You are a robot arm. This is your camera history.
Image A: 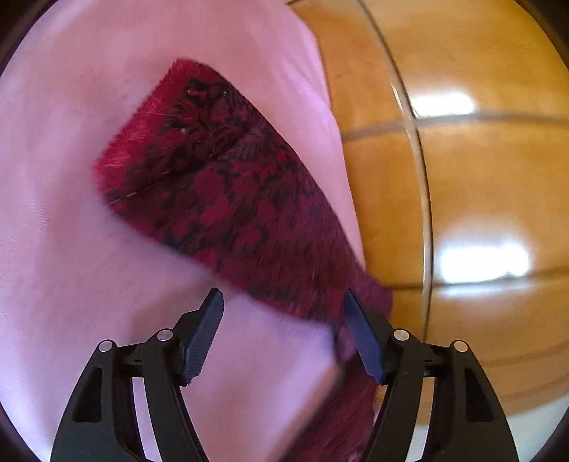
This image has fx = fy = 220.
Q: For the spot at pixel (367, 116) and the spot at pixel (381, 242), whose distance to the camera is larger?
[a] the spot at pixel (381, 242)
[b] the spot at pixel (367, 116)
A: a
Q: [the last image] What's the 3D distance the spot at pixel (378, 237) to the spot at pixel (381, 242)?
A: 1.4 centimetres
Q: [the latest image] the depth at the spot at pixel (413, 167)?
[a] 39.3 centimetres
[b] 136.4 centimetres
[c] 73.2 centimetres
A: a
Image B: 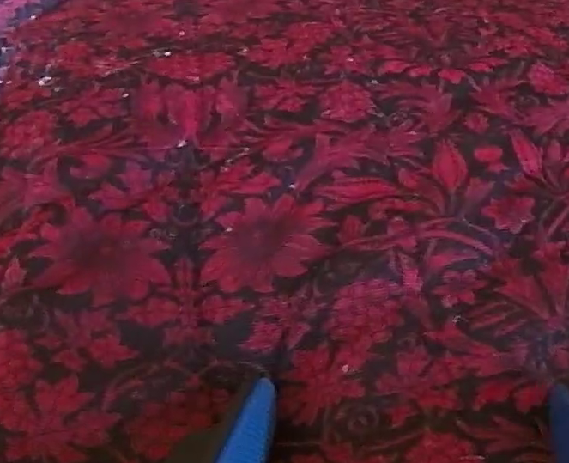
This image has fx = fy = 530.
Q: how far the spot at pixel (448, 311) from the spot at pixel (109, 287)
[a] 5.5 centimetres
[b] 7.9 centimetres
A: b
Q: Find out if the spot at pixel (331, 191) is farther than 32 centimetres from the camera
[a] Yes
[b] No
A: b
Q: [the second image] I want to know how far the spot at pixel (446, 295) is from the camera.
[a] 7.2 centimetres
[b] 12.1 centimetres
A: b
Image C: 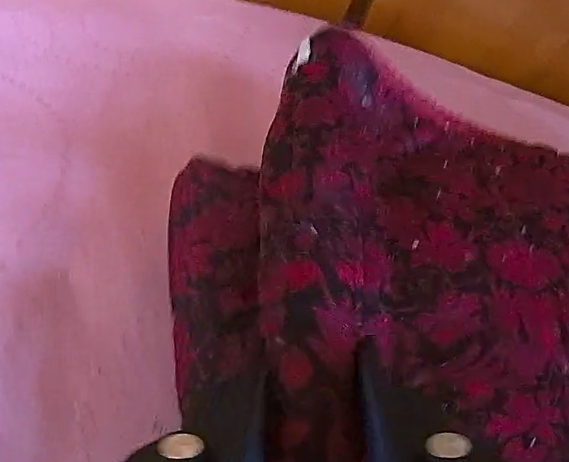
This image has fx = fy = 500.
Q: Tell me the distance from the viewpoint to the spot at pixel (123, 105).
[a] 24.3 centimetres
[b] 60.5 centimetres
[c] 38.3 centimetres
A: a
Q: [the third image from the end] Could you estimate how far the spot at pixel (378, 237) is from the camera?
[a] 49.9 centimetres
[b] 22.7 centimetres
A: a
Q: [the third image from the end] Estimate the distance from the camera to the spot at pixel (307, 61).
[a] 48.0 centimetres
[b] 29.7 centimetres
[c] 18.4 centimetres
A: b
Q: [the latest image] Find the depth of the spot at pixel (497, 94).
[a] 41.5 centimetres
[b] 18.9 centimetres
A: a
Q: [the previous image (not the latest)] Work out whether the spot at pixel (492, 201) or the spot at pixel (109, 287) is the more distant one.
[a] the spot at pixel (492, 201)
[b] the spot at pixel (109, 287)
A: a
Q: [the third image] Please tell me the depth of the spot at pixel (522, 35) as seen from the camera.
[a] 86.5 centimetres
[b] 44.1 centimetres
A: b
